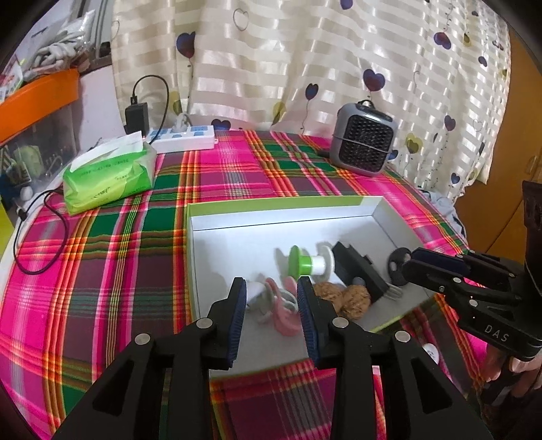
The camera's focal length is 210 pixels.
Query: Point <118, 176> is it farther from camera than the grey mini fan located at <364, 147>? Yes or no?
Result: No
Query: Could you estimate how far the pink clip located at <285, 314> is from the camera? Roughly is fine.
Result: 14 cm
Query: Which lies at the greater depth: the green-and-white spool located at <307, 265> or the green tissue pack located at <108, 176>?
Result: The green tissue pack
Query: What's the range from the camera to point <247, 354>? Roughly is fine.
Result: 13 cm
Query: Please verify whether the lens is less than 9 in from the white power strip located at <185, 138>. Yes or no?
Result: No
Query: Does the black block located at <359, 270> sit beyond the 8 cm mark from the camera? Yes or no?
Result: Yes
